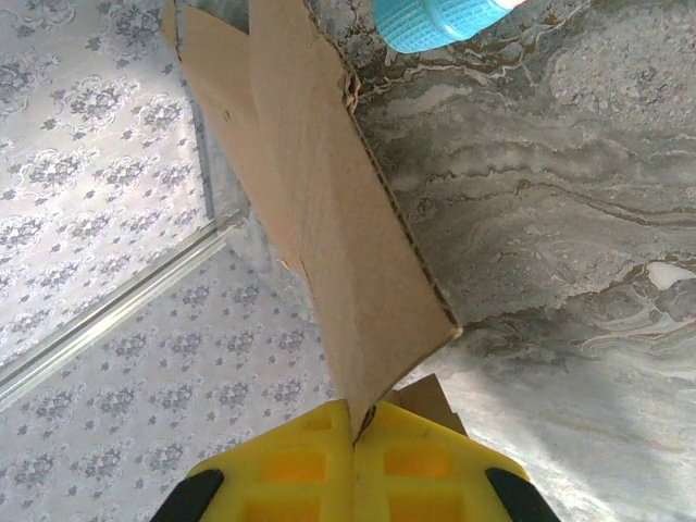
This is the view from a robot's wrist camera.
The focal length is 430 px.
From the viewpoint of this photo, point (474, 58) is 22.8 cm away.
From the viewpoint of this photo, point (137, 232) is 62.0 cm away.
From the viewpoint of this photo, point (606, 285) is 26.1 cm away.
